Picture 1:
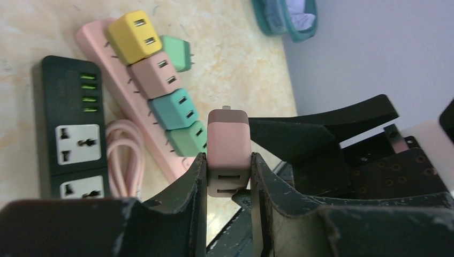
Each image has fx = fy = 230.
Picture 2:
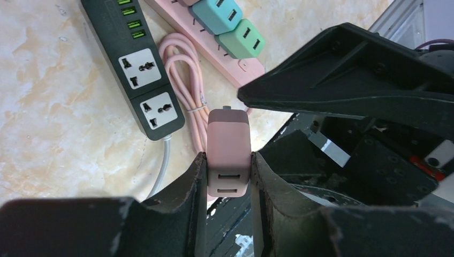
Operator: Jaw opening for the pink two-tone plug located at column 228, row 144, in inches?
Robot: It's about 1.0 inches across.
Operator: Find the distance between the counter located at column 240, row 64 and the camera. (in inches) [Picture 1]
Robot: That's 18.8 inches.
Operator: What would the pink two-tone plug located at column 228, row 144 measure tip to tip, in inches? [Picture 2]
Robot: Maybe 2.2 inches.
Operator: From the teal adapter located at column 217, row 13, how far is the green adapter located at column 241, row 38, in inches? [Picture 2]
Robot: I'd say 1.4 inches.
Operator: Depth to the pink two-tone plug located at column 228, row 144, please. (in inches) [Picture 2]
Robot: Maybe 5.3 inches.
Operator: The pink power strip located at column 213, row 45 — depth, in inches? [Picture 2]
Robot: The depth is 11.0 inches.
